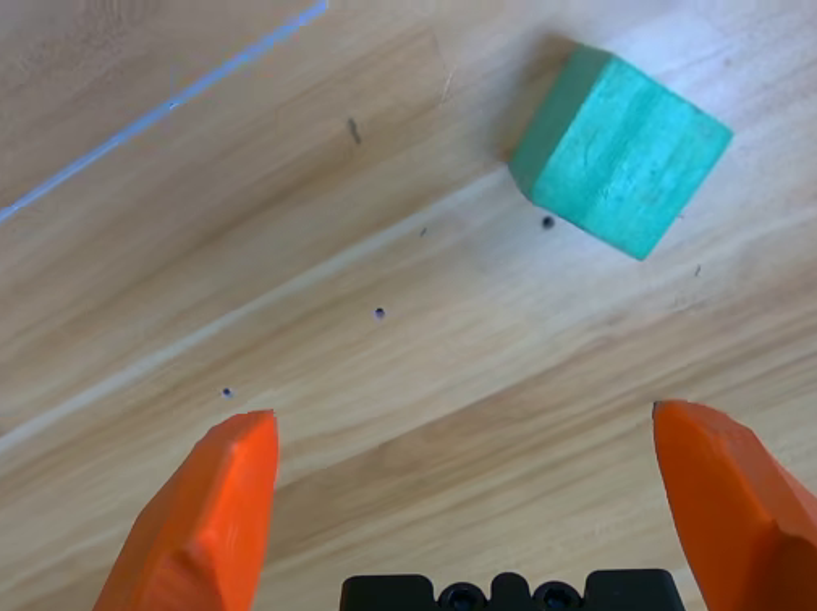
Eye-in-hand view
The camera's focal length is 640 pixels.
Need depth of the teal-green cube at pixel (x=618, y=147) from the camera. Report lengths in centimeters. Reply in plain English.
The range from the camera to the teal-green cube at pixel (x=618, y=147) is 16.5 cm.
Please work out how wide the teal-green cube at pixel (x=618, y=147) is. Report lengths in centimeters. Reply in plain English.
For the teal-green cube at pixel (x=618, y=147), the width is 5.3 cm.
